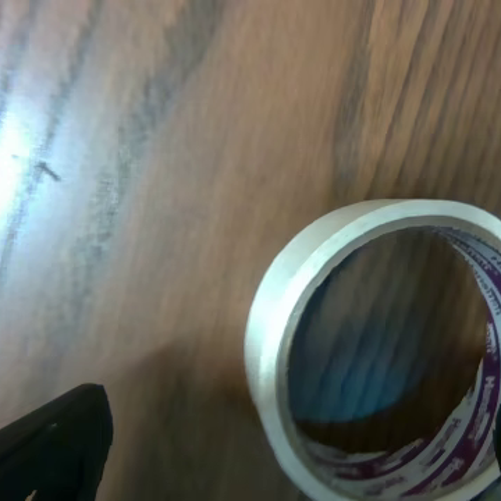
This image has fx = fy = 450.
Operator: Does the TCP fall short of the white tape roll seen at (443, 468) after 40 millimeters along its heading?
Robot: no
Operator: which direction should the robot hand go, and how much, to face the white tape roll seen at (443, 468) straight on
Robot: right 45 millimeters, down 48 millimeters
